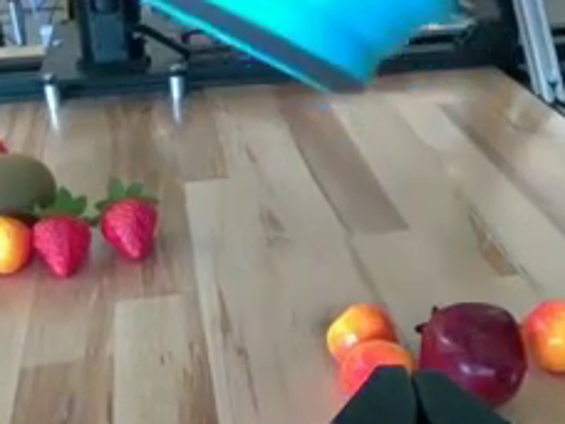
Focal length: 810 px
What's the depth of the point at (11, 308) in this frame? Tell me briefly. Relative to the camera, the point at (11, 308) sits at a depth of 43.8 cm.
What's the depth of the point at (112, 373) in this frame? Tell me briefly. Relative to the camera, the point at (112, 373) sits at a depth of 38.4 cm.
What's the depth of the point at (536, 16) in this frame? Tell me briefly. Relative to the camera, the point at (536, 16) sits at a depth of 73.4 cm.
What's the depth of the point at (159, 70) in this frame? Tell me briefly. Relative to the camera, the point at (159, 70) sits at a depth of 75.0 cm.
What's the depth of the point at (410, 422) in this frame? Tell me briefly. Relative to the camera, the point at (410, 422) sits at a depth of 8.5 cm.
